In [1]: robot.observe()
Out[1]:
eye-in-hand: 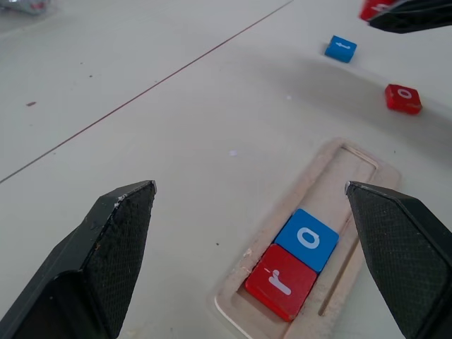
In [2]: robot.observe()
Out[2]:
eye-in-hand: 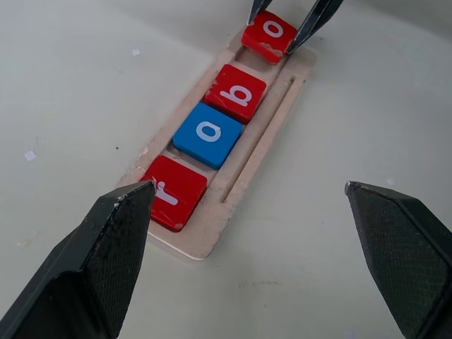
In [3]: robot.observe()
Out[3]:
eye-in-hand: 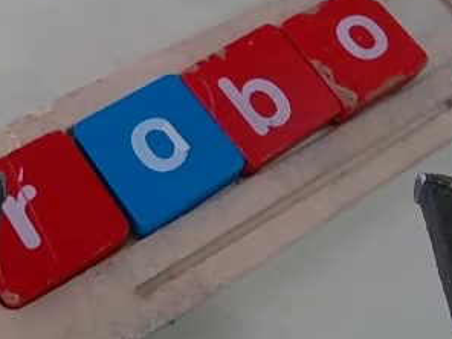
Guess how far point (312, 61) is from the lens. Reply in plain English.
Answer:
The camera sees point (312, 61) at a depth of 167mm.
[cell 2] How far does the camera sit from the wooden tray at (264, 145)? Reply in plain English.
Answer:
Measured from the camera, the wooden tray at (264, 145) is 169mm away.
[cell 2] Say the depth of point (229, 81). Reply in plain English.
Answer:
The camera is separated from point (229, 81) by 178mm.
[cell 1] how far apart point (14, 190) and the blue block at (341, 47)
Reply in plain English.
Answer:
distance from point (14, 190) to the blue block at (341, 47) is roughly 337mm
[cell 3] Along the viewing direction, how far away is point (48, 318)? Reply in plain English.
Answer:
The distance between the lens and point (48, 318) is 128mm.
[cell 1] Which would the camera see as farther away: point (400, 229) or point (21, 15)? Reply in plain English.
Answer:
Looking at point (400, 229) and point (21, 15), the one further back is point (21, 15).
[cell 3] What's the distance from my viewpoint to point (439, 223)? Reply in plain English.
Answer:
From where the picture was taken, point (439, 223) is about 100mm away.
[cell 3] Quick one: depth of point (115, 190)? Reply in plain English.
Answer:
As far as I can tell, point (115, 190) is 139mm from the camera.
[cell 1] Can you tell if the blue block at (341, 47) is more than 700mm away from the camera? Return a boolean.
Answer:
false
